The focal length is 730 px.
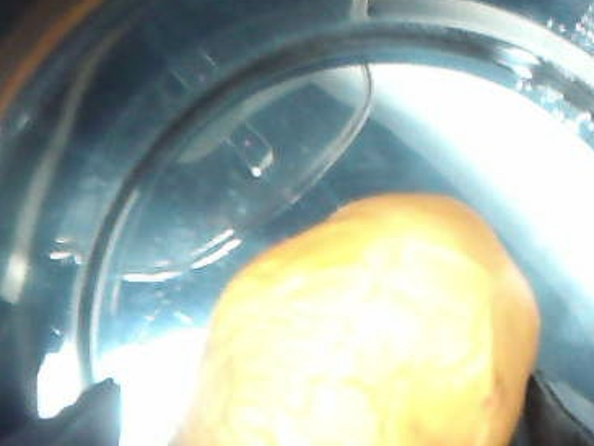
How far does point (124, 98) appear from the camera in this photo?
16.1cm

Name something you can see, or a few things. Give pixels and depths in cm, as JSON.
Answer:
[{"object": "matte potato", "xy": [344, 420], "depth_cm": 8.9}]

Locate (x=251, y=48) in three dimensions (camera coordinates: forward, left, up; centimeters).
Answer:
(16.6, 1.0, 3.9)

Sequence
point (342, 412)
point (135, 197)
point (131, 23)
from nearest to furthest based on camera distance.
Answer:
point (342, 412), point (131, 23), point (135, 197)

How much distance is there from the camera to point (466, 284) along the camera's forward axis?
0.095 m

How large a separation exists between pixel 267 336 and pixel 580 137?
9.9 cm

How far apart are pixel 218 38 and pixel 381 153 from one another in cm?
4.5

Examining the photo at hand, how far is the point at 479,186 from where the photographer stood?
0.165m

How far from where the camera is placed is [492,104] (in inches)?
6.50

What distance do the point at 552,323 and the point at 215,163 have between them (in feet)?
0.275

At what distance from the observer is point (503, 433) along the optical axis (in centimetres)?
9.5

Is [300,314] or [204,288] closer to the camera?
[300,314]

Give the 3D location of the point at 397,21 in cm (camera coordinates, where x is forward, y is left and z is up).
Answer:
(16.1, -2.2, 4.4)

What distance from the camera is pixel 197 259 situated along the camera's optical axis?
0.174 metres

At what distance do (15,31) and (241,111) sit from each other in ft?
0.171

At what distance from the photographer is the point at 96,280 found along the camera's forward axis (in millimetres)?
170

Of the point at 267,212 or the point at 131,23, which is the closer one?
the point at 131,23

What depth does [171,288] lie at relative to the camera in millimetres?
173
